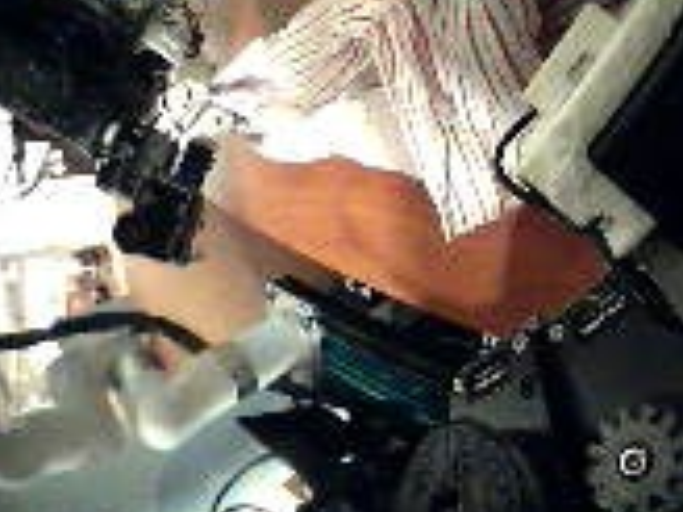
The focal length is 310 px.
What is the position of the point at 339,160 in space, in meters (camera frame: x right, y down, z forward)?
(-0.005, -0.109, 0.356)

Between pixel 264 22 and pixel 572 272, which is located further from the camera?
pixel 264 22

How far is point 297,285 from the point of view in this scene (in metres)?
0.616

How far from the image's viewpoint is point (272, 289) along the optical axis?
2.022 feet

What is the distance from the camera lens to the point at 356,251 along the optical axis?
0.383m

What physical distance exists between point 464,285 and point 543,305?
79 millimetres

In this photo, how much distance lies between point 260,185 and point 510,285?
1.222ft

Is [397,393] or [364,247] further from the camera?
[397,393]

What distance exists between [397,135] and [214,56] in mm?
435

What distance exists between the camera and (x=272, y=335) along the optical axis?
56.0cm

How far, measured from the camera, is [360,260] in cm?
38.3

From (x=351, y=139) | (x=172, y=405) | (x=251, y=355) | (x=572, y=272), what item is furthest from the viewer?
(x=251, y=355)

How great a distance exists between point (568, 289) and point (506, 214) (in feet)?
0.290

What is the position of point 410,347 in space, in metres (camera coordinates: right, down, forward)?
(0.095, 0.137, 0.463)

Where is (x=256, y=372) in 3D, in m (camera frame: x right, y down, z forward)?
(-0.138, 0.188, 0.514)

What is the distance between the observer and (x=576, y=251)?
0.218m

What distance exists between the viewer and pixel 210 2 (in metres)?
0.473

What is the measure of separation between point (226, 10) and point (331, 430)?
0.789 m

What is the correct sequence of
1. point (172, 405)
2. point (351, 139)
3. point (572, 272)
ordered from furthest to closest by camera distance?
point (172, 405), point (351, 139), point (572, 272)

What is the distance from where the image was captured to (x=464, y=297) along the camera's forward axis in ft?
1.004

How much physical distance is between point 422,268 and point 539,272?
0.119 metres

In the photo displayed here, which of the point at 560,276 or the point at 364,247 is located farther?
the point at 364,247

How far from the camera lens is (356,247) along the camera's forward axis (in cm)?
38.1
